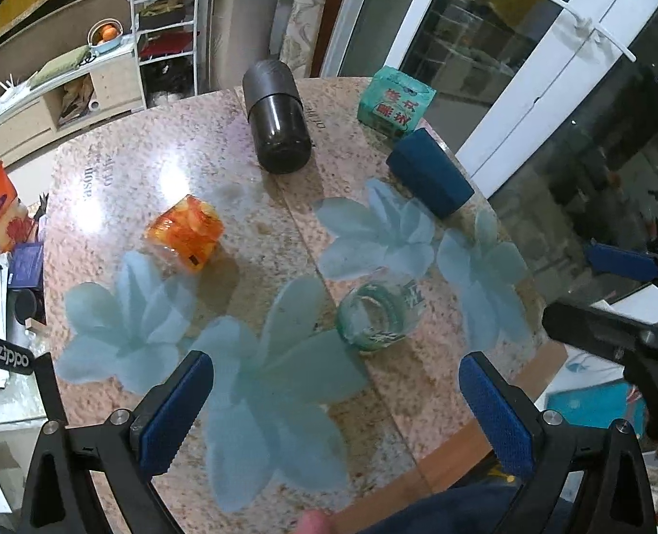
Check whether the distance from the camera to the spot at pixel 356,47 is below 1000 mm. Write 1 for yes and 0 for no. 0
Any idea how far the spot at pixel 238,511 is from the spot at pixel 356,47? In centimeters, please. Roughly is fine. 188
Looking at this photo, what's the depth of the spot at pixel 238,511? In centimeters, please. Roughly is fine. 20
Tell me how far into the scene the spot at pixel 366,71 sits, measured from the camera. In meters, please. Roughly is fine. 1.54
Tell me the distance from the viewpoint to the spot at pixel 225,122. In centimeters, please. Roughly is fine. 38
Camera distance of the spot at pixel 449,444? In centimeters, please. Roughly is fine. 27
